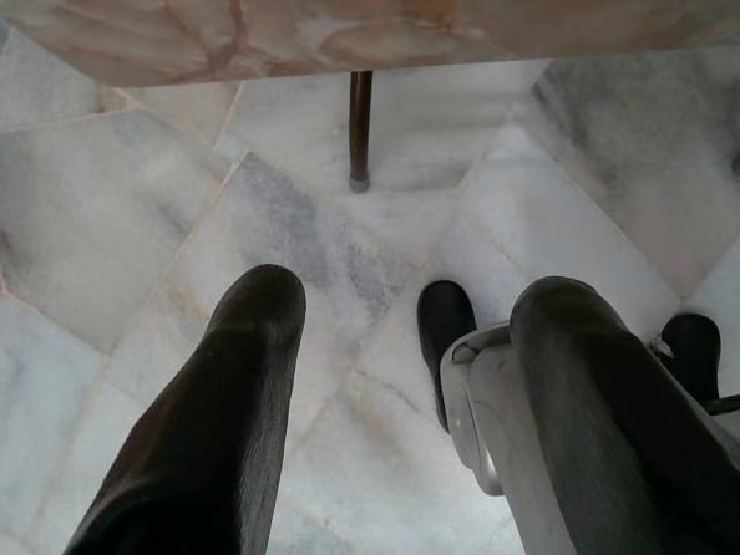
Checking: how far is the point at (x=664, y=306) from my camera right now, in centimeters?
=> Roughly 63 centimeters.
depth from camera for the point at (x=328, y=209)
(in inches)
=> Its depth is about 25 inches.
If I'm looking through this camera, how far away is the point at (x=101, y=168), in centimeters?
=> It's about 67 centimeters away.
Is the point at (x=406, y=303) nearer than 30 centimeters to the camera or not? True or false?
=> false
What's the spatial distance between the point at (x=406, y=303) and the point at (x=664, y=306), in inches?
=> 13 inches
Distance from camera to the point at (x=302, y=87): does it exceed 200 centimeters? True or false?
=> false
